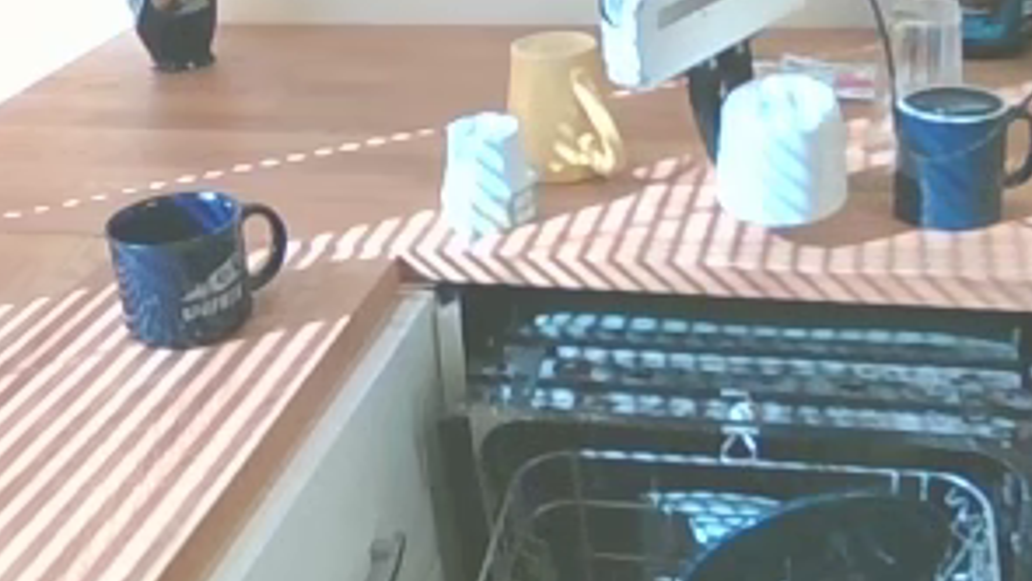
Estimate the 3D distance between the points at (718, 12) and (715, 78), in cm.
5.3
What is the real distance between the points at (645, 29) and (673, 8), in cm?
3.3
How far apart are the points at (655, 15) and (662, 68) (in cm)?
3.9
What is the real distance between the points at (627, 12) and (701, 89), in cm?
11.4
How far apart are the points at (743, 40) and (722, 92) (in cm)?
4.5
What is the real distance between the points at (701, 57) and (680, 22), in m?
0.042
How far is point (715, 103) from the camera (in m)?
1.088
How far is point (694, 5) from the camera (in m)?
1.050
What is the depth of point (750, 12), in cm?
108.3
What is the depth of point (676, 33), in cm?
104.1
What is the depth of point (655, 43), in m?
1.030
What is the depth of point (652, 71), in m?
1.032
